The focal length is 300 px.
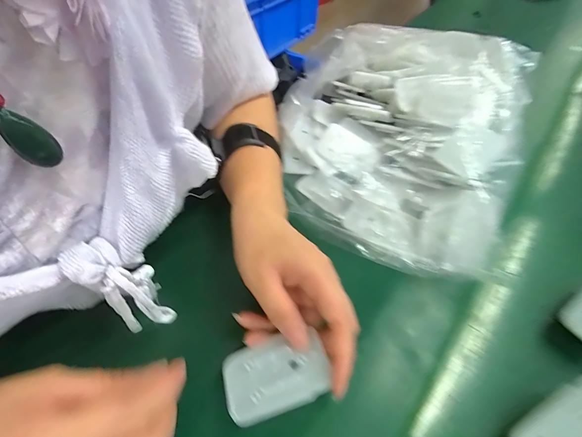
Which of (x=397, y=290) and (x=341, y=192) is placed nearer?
(x=397, y=290)

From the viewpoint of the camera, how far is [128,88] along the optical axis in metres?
0.16

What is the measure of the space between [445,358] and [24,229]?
0.28m

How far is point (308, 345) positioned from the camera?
0.21 metres

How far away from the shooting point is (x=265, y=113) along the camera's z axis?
12.98 inches

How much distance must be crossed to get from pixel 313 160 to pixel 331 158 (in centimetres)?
2.1

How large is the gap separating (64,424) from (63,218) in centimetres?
10.2

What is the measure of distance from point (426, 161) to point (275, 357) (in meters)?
0.23

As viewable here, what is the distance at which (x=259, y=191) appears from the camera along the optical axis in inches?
9.31

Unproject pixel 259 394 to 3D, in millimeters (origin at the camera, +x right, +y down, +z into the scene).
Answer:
(-20, 114, 193)

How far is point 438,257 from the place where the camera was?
0.25 metres

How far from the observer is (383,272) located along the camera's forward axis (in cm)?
25.5

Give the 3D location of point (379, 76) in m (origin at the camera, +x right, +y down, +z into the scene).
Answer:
(0.100, -0.161, 0.336)

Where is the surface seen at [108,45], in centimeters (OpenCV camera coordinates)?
(-8.9, -8.4, 14.5)

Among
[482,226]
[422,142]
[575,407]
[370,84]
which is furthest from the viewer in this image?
[370,84]

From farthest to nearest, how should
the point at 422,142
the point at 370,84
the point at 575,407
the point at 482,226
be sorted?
1. the point at 370,84
2. the point at 422,142
3. the point at 482,226
4. the point at 575,407

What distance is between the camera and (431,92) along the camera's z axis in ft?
1.04

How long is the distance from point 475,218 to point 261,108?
0.772 feet

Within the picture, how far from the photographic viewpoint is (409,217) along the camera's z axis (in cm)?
27.2

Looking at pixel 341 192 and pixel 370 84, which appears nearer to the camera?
pixel 341 192

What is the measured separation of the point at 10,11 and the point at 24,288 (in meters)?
0.13

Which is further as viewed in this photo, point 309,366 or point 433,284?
point 433,284

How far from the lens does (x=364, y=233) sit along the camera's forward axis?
0.893 feet
